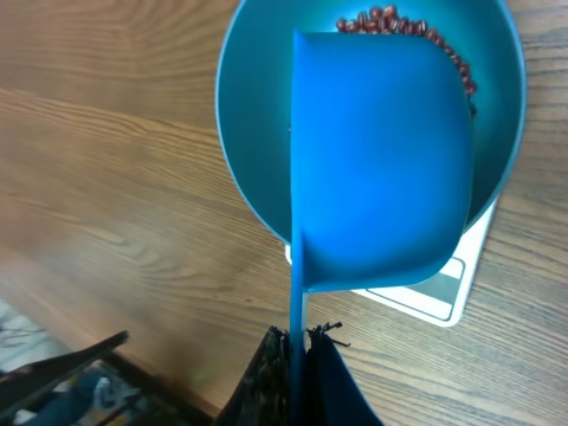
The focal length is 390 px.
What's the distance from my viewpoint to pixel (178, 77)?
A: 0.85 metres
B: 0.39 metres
B

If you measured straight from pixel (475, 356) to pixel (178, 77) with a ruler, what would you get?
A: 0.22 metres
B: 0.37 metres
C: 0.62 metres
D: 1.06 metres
B

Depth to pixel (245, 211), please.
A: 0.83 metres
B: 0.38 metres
B

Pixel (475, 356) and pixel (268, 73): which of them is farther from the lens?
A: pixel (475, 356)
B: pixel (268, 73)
A

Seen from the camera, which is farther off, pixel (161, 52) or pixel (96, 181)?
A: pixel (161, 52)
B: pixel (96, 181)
B

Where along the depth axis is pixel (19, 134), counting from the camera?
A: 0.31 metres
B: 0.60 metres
B

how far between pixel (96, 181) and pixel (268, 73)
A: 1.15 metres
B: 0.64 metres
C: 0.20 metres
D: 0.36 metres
D

